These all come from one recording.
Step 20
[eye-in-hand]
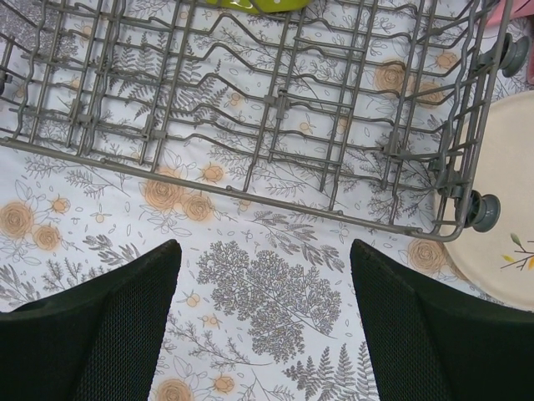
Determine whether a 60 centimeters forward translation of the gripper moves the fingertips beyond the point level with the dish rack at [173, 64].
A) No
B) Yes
B) Yes

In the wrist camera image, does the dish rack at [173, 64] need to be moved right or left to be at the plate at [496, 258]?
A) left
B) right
B) right

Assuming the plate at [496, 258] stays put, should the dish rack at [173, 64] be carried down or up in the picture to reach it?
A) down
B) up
A) down

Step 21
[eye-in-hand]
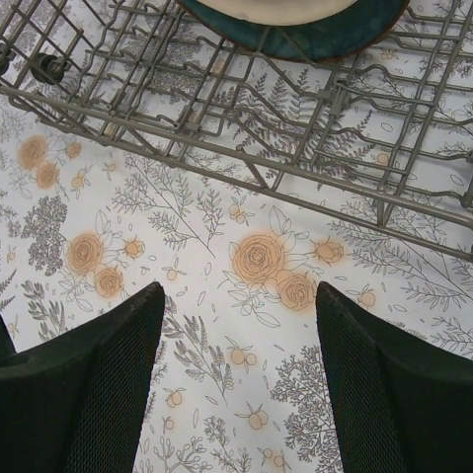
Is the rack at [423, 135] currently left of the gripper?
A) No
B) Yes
A) No

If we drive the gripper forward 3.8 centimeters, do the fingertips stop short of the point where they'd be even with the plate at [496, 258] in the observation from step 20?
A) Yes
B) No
A) Yes

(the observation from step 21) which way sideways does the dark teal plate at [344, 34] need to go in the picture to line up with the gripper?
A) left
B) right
A) left

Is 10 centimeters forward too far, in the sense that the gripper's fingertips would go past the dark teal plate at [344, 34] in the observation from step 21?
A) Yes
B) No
B) No

